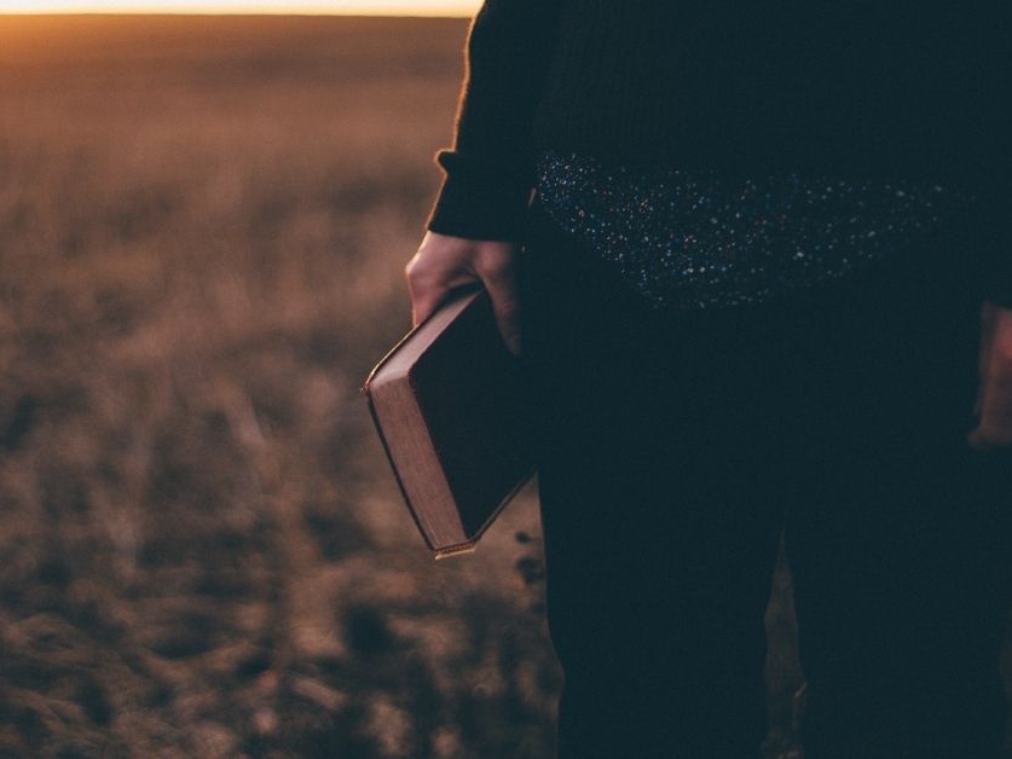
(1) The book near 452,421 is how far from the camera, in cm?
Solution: 72.3 centimeters
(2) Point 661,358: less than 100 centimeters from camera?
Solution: yes
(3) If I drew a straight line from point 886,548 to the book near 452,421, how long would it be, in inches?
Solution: 11.8 inches
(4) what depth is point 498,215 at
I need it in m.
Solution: 0.712 meters
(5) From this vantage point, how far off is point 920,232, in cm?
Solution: 53.9 centimeters
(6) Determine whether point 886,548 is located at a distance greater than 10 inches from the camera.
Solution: yes
